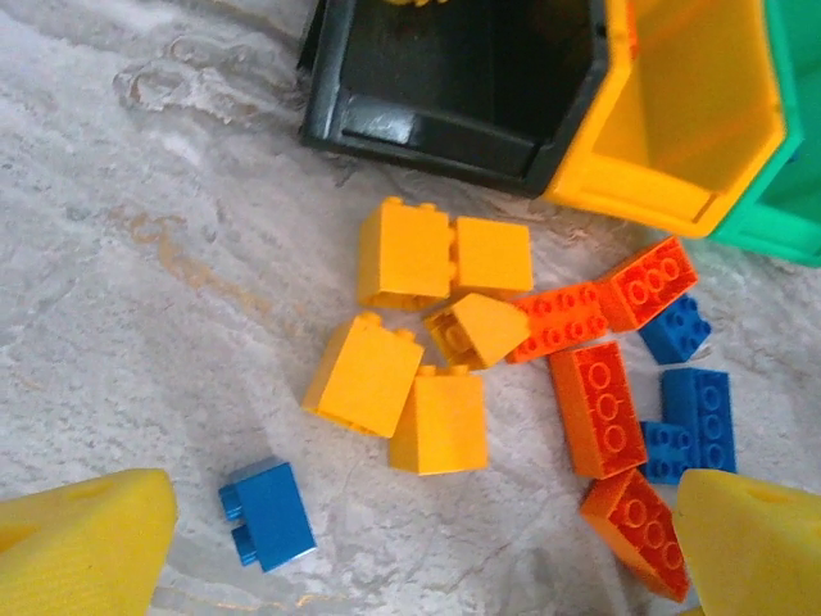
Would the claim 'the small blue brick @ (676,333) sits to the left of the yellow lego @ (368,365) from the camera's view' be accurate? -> no
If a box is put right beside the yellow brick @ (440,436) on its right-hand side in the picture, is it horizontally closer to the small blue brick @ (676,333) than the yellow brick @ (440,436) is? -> yes
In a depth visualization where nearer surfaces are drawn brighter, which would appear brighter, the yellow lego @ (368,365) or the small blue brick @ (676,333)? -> the yellow lego
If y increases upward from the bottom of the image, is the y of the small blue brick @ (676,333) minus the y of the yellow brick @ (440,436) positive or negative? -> positive
